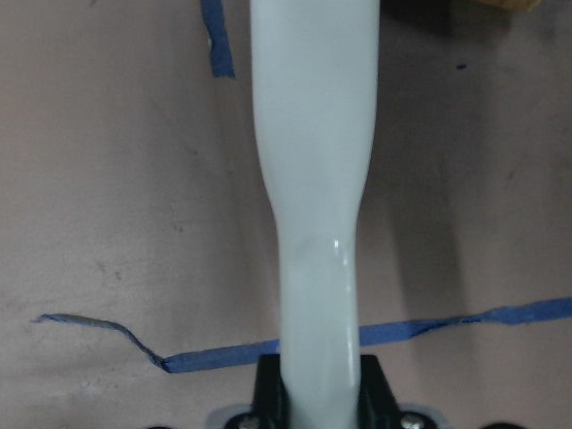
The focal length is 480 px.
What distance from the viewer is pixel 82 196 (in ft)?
0.779

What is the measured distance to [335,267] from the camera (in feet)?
0.437

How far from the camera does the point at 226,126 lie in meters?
0.230

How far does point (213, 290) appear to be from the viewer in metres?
0.237

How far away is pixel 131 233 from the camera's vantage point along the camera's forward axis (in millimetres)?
238

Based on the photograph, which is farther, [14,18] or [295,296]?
[14,18]

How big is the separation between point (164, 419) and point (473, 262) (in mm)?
173

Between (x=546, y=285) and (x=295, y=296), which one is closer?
(x=295, y=296)

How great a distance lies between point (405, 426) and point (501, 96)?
16.2 cm

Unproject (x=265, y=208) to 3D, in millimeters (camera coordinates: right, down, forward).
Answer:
(-10, -3, 232)

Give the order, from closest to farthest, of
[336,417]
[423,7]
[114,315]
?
[336,417] → [423,7] → [114,315]

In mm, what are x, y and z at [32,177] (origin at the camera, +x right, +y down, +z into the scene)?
(-126, -18, 238)

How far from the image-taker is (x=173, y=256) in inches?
9.34

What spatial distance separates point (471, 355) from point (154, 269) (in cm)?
16.1

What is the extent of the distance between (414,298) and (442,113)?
0.288ft

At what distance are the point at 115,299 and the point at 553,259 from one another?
213mm

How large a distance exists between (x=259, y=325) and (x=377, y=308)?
5.9 cm

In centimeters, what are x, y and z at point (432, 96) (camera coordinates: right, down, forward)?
(6.7, -5.4, 21.8)

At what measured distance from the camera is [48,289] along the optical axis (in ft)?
0.797

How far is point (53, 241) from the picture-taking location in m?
0.241

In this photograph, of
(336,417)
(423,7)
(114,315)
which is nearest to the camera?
(336,417)

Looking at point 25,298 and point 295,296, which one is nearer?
point 295,296

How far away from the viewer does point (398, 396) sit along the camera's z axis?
23.6 cm
